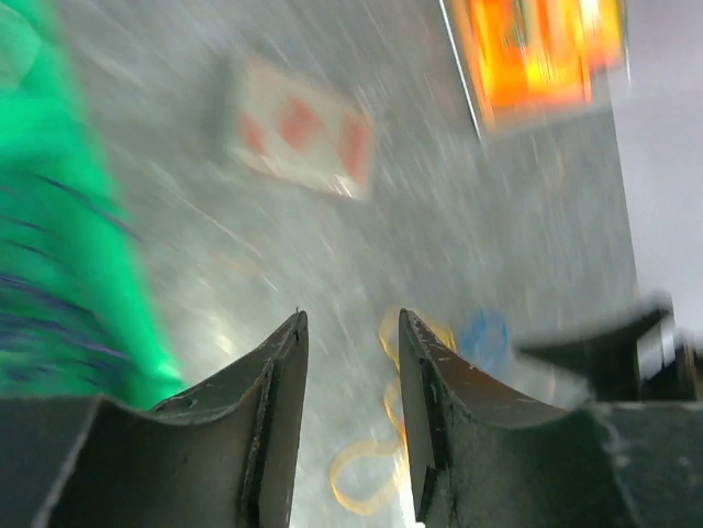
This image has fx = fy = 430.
Compute the distance along the gripper's forward axis from the finger tips to the green plastic divided bin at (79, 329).
About 0.043m along the axis.
how far sideways is the green plastic divided bin from the tool tip
I'd say 0.150m left.
